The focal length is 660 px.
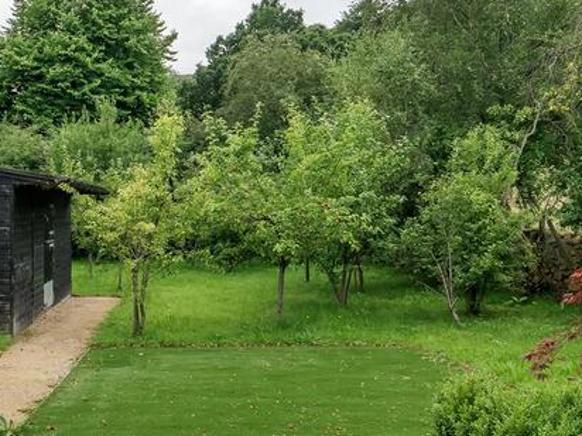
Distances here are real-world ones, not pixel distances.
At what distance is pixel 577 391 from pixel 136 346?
793 centimetres

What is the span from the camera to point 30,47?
28.5m

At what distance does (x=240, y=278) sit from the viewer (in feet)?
71.1

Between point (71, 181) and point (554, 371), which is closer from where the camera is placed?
point (554, 371)

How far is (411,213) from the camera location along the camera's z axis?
17620 millimetres

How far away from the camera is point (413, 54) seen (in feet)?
58.0

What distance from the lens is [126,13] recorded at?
30019 mm

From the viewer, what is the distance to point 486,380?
19.8 feet

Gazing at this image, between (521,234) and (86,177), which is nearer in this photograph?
(521,234)

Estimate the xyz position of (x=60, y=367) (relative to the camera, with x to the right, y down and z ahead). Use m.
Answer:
(-3.64, 2.33, 10.20)

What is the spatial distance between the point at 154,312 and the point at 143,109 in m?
17.2

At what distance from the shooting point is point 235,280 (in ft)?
70.0

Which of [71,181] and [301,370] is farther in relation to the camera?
[71,181]

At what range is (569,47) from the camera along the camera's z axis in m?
14.1

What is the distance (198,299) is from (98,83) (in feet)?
50.2

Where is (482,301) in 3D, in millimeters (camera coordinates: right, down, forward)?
(4489, 1956, 16504)

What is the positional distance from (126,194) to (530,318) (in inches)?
365

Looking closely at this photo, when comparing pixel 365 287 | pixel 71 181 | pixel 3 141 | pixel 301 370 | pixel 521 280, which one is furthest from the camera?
pixel 3 141

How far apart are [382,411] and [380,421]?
39 centimetres

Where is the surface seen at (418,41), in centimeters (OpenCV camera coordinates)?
(329, -467, 1766)

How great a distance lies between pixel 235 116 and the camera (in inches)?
1105

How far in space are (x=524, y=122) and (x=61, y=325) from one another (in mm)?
11526

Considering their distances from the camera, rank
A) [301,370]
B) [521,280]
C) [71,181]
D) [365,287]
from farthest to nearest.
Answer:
1. [365,287]
2. [521,280]
3. [71,181]
4. [301,370]
